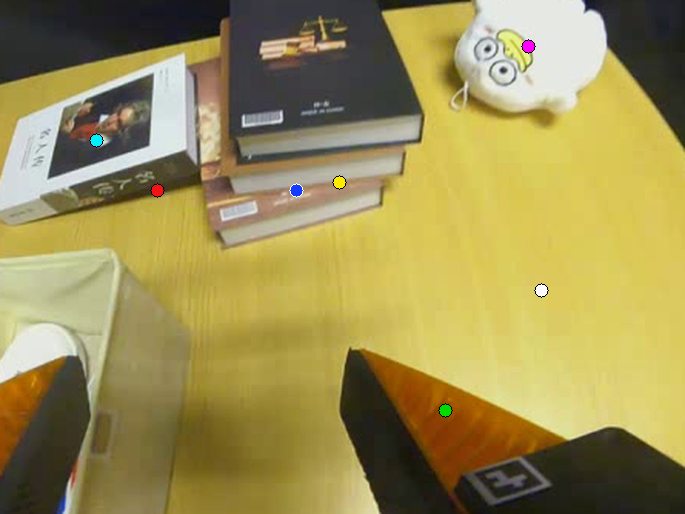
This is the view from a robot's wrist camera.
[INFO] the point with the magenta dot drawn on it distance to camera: 494 millimeters
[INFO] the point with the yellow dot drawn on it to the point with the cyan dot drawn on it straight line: 275 millimeters
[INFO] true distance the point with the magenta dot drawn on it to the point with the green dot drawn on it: 512 millimeters
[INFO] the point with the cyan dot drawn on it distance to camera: 493 millimeters
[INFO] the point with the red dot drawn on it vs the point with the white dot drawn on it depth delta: 85 millimeters
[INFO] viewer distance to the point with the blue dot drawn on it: 471 millimeters
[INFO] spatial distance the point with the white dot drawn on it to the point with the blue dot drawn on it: 256 millimeters
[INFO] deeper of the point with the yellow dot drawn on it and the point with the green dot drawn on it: The point with the yellow dot drawn on it
